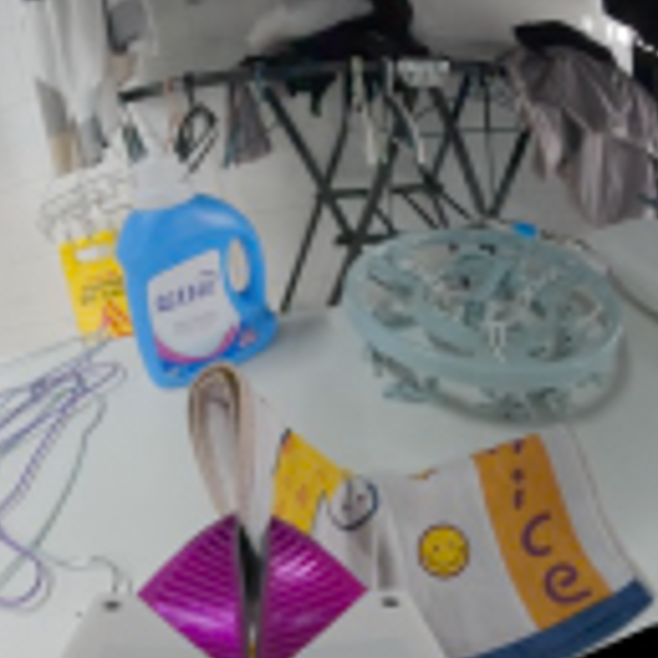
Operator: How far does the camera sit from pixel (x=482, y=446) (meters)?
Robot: About 0.363 meters.
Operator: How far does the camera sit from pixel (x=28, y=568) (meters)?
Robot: About 0.253 meters.
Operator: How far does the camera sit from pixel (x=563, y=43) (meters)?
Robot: About 0.962 meters.
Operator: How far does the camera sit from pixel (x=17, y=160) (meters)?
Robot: About 1.220 meters.
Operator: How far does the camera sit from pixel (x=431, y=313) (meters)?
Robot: About 0.459 meters.
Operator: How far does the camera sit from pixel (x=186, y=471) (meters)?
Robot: About 0.351 meters.
